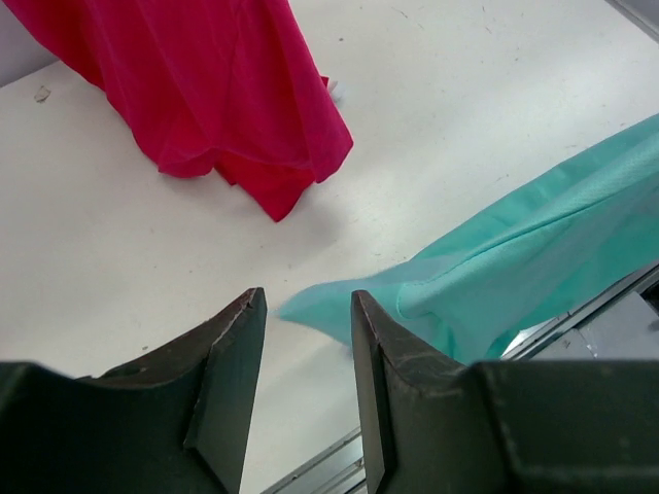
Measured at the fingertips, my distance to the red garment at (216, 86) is 28.0 centimeters.
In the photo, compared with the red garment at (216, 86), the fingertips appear lower.
